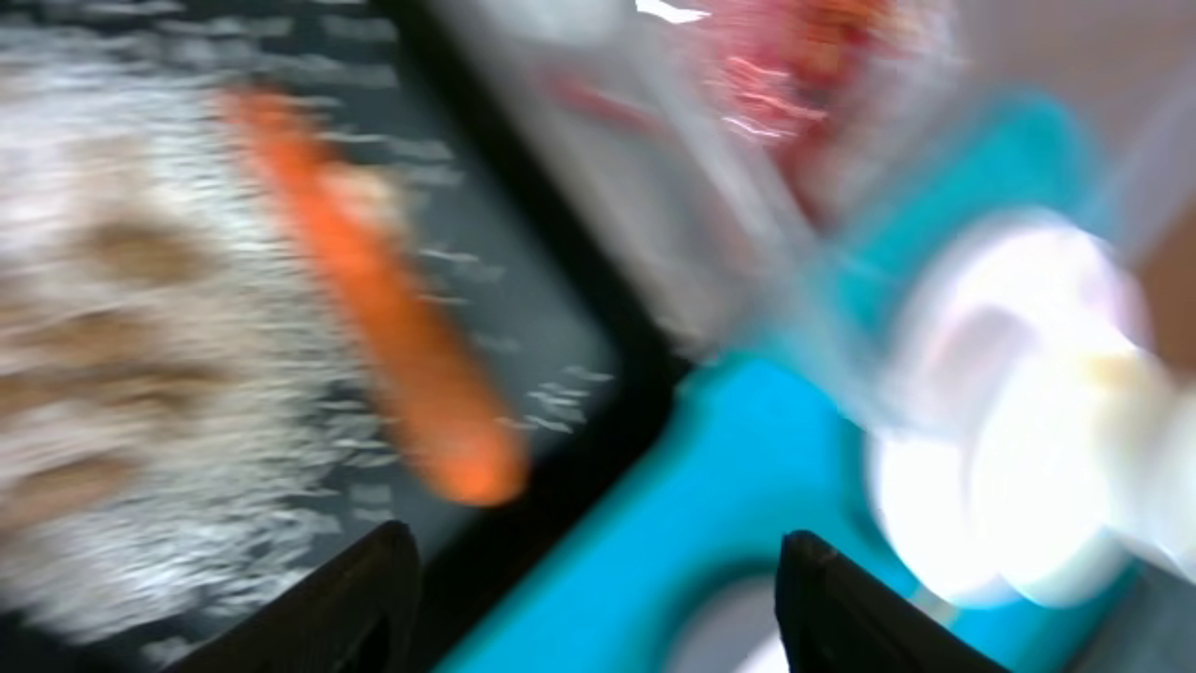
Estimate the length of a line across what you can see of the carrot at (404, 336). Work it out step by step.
True span ≈ 13.6 cm
Endpoints: (283, 98), (490, 503)
Span in pixels = sqrt((490 - 283)^2 + (503 - 98)^2) = 455 px
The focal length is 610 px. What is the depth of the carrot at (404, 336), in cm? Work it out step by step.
Depth = focal length * true span / span in pixels = 610 * 13.6 / 455 = 18.2 cm
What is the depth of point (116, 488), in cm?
15.8
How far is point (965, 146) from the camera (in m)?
0.27
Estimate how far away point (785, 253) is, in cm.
23.3
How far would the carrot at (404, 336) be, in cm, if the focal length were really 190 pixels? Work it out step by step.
Depth = focal length * true span / span in pixels = 190 * 13.6 / 455 = 5.7 cm
